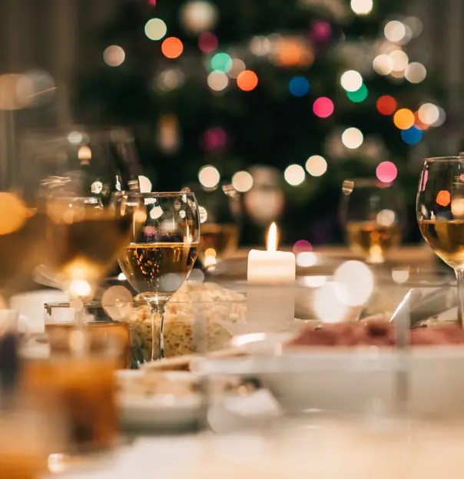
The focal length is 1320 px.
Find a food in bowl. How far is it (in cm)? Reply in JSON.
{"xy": [189, 322], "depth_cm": 143.6}
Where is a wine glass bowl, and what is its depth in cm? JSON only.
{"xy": [160, 249], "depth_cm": 144.2}
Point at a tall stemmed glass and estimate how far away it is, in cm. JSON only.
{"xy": [81, 202], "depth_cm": 124.1}
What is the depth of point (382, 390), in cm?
113.5
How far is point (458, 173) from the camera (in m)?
1.495
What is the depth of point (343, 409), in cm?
114.0
